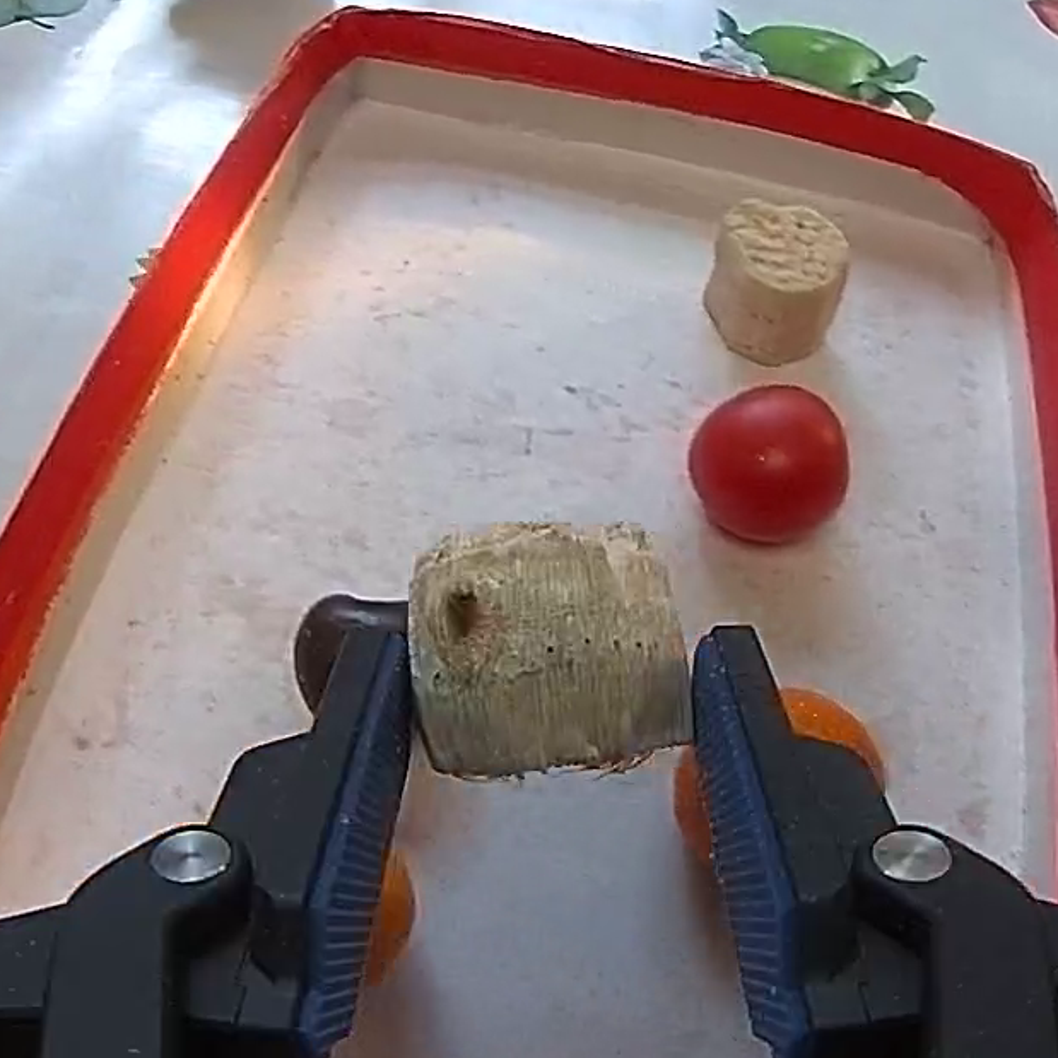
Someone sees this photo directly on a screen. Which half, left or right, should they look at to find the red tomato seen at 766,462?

right

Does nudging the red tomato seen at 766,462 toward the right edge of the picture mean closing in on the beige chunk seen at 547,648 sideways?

no

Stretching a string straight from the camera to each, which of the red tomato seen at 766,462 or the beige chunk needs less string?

the beige chunk

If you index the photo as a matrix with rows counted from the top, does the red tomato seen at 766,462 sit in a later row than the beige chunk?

no

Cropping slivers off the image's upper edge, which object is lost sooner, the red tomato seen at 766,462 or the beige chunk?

the red tomato

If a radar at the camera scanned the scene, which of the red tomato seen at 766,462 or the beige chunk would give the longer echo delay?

the red tomato

